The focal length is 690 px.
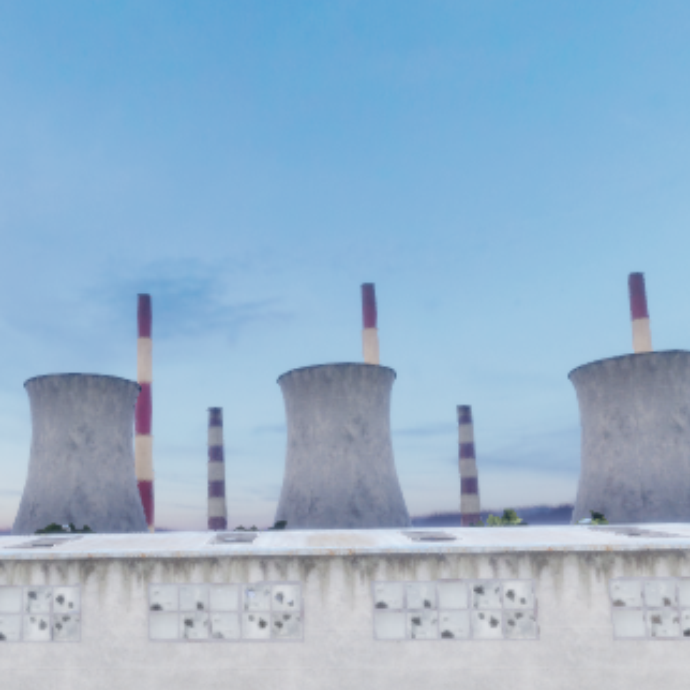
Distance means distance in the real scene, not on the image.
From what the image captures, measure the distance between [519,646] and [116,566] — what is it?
1434 centimetres

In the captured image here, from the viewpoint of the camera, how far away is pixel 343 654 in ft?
74.4

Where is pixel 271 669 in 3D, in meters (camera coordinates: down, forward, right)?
(11.46, 22.31, -2.55)

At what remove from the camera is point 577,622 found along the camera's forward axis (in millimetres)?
23640

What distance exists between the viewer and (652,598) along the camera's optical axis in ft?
115

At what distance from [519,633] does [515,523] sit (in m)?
30.9

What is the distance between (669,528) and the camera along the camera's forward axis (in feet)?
100

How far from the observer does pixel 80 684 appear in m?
21.6

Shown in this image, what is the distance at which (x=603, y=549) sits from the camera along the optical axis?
24.1 metres

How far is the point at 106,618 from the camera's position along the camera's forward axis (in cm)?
2236

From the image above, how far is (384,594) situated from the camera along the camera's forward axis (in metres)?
56.2

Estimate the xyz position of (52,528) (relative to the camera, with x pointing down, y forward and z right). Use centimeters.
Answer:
(1656, 5609, -2604)

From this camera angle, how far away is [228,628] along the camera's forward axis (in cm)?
5275

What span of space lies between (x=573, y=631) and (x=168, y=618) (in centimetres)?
2349

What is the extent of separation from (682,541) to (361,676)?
12118 mm

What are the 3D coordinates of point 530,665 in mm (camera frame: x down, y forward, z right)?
(11111, 23095, 6233)
